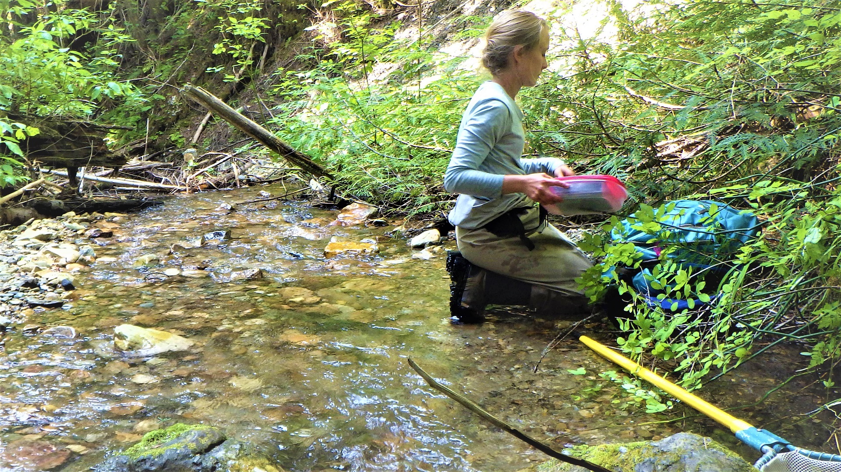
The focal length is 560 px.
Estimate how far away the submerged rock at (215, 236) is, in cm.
535.9
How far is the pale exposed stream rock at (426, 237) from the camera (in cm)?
485.2
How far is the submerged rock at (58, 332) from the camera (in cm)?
302.5
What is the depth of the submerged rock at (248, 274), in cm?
412.1
